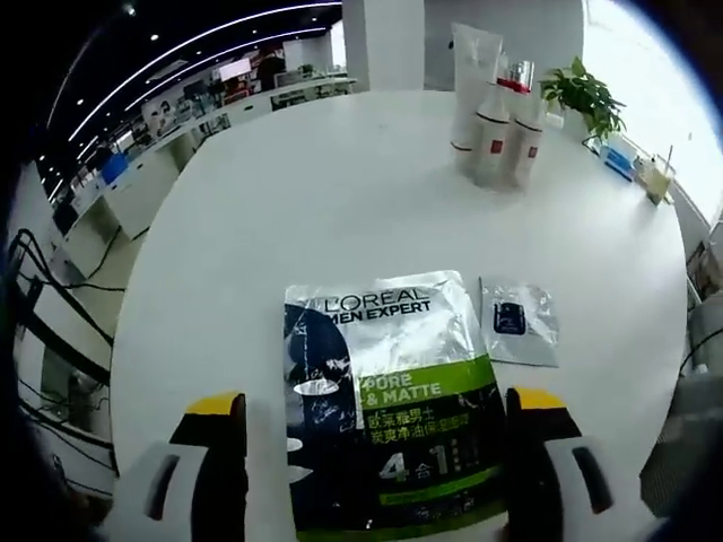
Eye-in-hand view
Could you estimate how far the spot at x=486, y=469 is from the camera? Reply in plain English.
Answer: Along the camera's viewing axis, the spot at x=486, y=469 is 3.2in out.
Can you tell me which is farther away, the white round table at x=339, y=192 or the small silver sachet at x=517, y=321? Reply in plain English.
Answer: Checking the white round table at x=339, y=192 against the small silver sachet at x=517, y=321, the farther from the camera turns out to be the white round table.
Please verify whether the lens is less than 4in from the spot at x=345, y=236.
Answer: no
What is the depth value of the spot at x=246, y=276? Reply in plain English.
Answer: From where the picture was taken, the spot at x=246, y=276 is about 6.5in away.
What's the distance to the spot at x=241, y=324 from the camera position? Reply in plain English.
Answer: Measured from the camera, the spot at x=241, y=324 is 5.5in away.
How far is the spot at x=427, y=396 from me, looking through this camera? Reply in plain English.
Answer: From where the picture was taken, the spot at x=427, y=396 is about 4.3in away.
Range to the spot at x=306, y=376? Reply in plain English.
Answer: Looking through the camera, the spot at x=306, y=376 is about 4.5in away.
